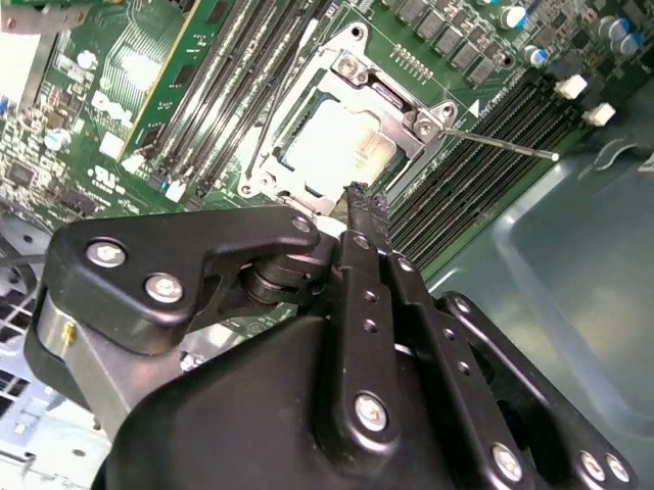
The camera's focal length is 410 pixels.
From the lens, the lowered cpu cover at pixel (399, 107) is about 18.8 cm away.
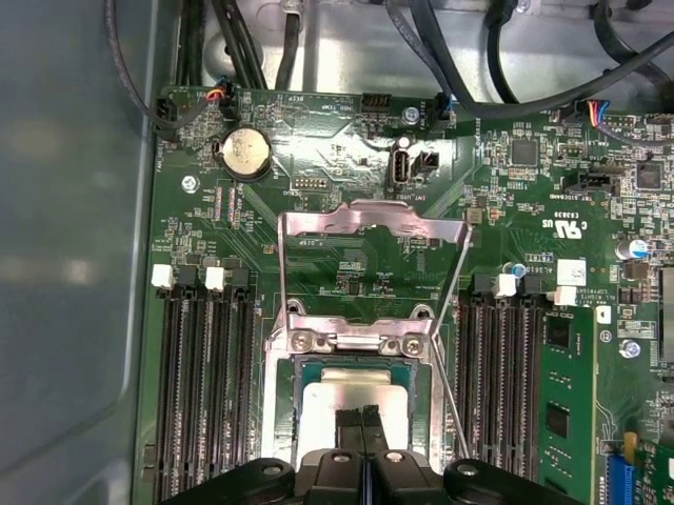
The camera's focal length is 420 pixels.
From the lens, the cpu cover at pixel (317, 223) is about 12.9 cm away.
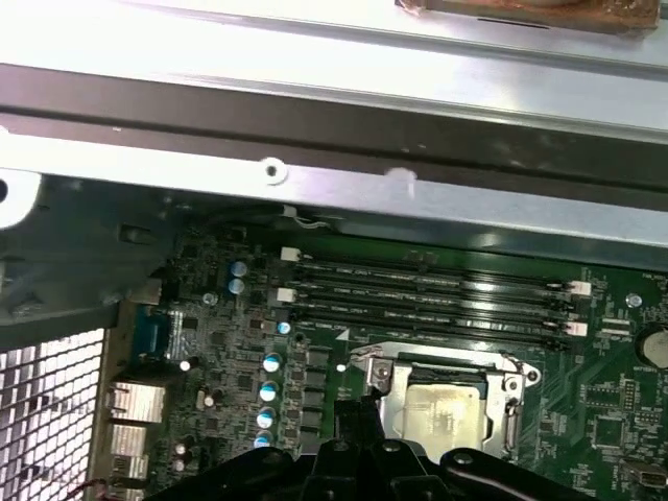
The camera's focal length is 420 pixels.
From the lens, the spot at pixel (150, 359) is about 21.4 cm away.
